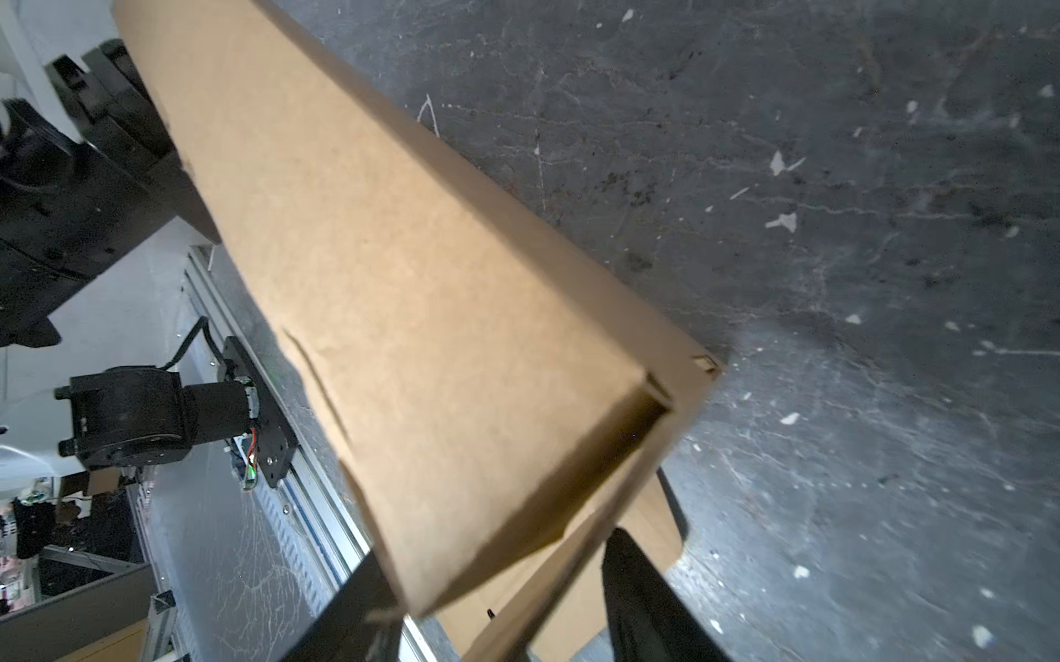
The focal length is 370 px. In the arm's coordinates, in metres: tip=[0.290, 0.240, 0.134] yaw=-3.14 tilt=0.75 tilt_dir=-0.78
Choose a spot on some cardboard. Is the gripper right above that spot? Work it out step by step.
Cardboard: pixel (414, 343)
Where the gripper would land: (640, 442)
Offset right in the picture ≈ 0.003 m
Offset up in the picture ≈ 0.048 m
Picture right, in the arm's axes = (cos(yaw), sin(yaw)) = (cos(-3.14), sin(-3.14)) = (-1.000, -0.002)
Picture up, in the arm's axes = (-sin(yaw), cos(yaw)) = (0.002, -1.000)
Move = offset right * picture right + offset up * picture up = 0.003 * (-1.000, -0.002) + 0.048 * (0.002, -1.000) = (-0.003, -0.048) m
New position = tip + move = (0.290, 0.240) + (-0.003, -0.048) = (0.287, 0.192) m
Length of the move = sqrt((-0.003)^2 + (-0.048)^2) = 0.048 m
Lined up (within 0.02 m)? 0.048 >= 0.02, so no
